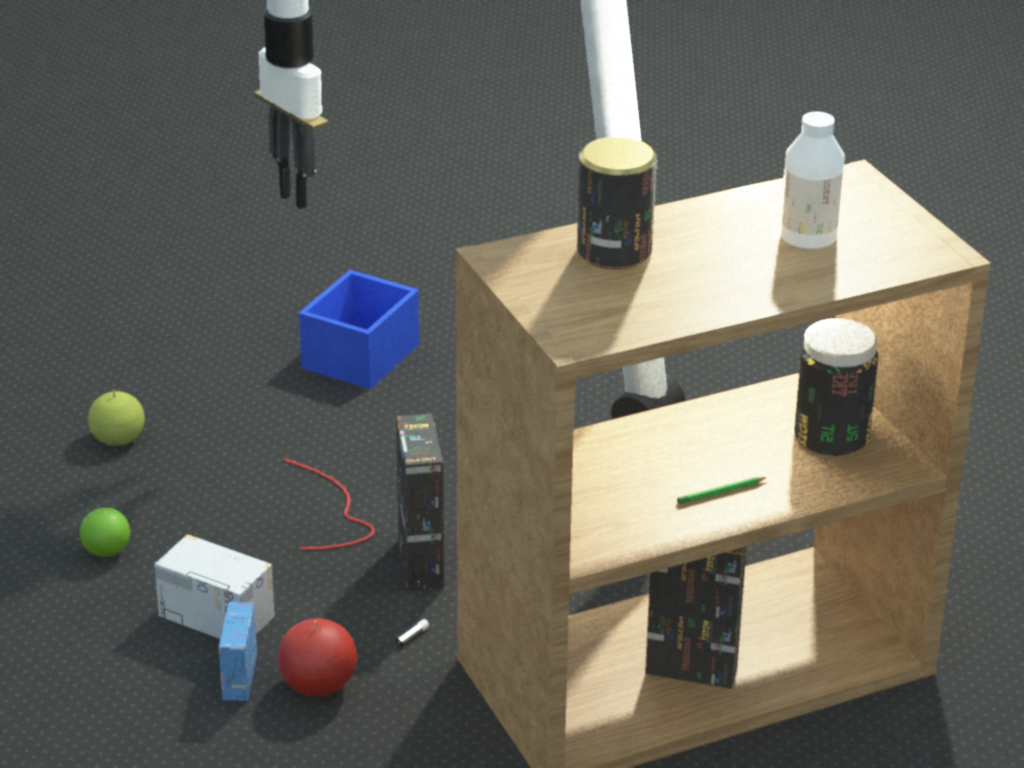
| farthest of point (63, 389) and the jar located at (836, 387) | Point (63, 389) |
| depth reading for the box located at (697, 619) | 8.4 ft |
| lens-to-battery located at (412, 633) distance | 8.8 ft |
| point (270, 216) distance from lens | 11.5 ft |
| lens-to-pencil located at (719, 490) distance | 8.1 ft |
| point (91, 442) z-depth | 9.9 ft |
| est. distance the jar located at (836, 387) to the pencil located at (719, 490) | 0.5 ft |
